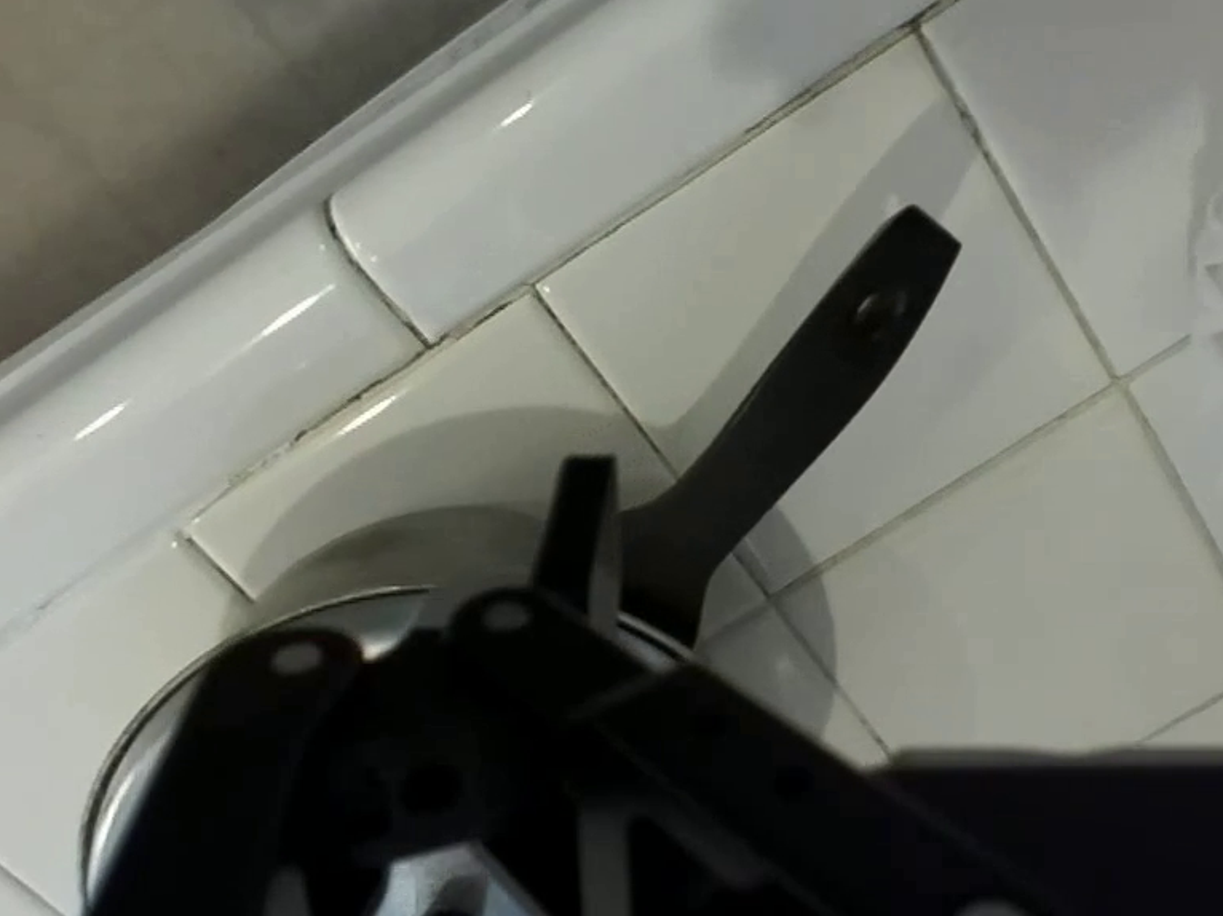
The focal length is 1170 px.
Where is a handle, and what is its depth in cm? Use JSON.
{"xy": [821, 379], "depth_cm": 23.7}
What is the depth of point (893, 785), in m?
0.087
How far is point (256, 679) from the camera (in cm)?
10.4
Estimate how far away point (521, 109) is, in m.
0.271
